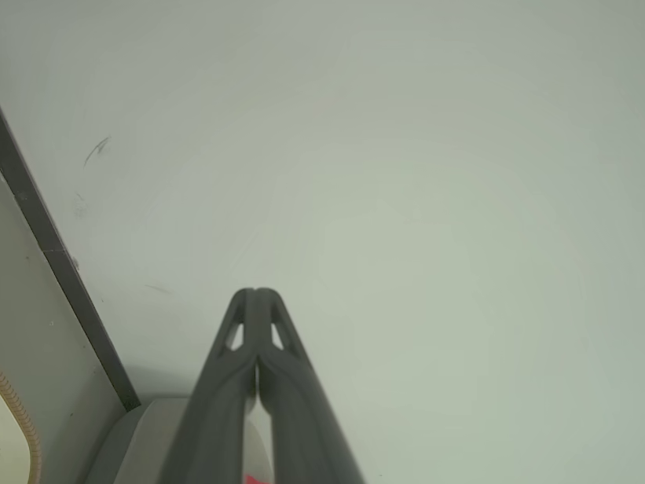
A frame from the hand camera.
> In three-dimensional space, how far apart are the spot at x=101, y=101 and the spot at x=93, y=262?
28.9 centimetres
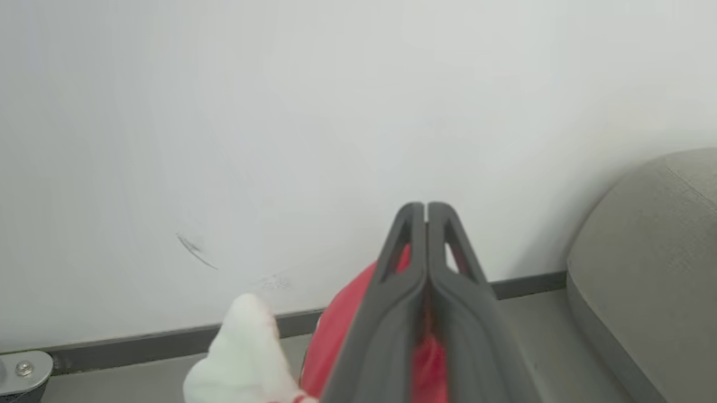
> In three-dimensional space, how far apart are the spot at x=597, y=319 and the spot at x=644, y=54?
37.0 centimetres
